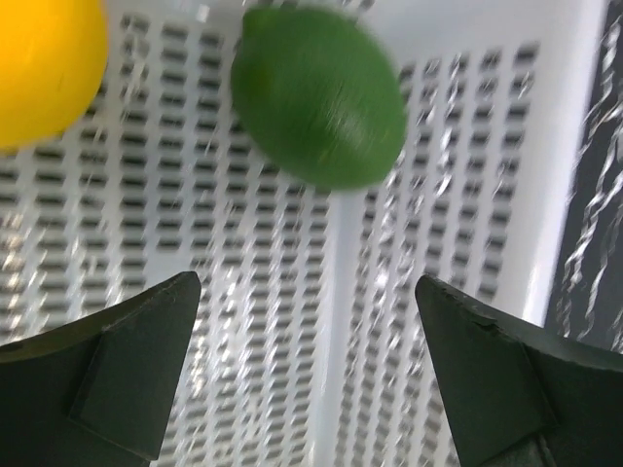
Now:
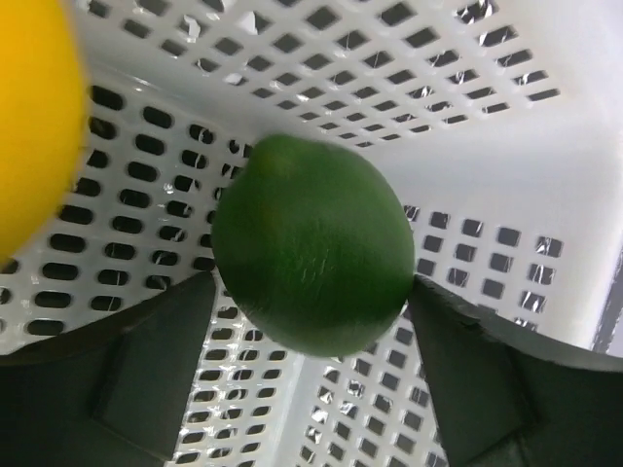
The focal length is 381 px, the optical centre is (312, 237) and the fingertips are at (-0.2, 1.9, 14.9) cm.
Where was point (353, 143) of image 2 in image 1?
[356, 4]
